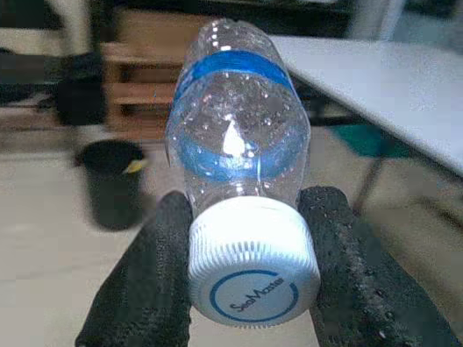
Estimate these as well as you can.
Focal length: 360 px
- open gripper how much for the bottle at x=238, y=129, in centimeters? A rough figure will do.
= 3
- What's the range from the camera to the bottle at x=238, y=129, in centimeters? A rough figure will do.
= 9
